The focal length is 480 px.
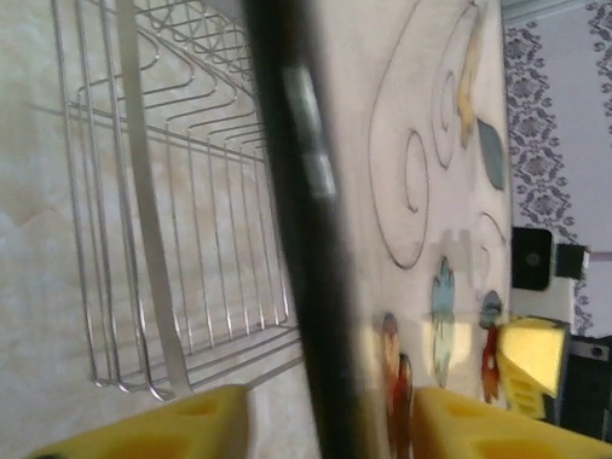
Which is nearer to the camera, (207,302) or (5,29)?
(5,29)

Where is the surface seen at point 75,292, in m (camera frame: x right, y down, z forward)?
(-0.163, 0.045, 0.342)

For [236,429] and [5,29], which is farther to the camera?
[5,29]

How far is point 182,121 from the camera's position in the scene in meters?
0.488

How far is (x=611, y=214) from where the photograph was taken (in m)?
0.653

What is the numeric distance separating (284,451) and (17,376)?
0.347 metres

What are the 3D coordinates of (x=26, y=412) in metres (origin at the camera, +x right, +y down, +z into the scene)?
(-0.172, 0.112, 0.295)

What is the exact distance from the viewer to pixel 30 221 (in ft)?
1.054

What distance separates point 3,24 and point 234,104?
28.7cm

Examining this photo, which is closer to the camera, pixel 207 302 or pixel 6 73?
pixel 6 73

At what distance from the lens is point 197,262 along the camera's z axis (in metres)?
0.473

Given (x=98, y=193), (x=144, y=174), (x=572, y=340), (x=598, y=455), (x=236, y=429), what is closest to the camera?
(x=598, y=455)

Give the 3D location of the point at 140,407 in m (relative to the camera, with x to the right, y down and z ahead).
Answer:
(-0.129, 0.140, 0.375)

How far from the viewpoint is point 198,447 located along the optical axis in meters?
0.067

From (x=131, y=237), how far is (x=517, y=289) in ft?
0.984

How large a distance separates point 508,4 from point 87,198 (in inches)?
24.75

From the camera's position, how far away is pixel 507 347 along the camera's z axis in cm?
22.3

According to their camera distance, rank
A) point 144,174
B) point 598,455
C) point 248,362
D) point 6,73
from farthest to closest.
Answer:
point 248,362
point 144,174
point 6,73
point 598,455

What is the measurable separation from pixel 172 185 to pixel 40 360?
20.1 centimetres

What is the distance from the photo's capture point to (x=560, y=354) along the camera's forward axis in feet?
0.749

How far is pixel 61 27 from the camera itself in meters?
0.372

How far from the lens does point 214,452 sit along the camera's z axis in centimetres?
6.9

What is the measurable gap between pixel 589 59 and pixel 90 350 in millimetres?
719
